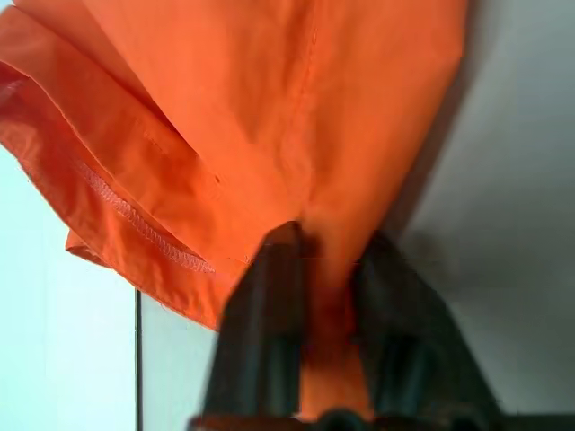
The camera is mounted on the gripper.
depth reading for point (51, 83):
151 mm
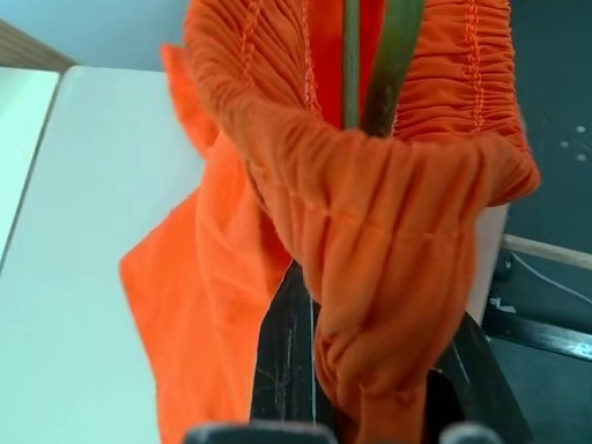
depth reading for point (88, 76):
463 mm
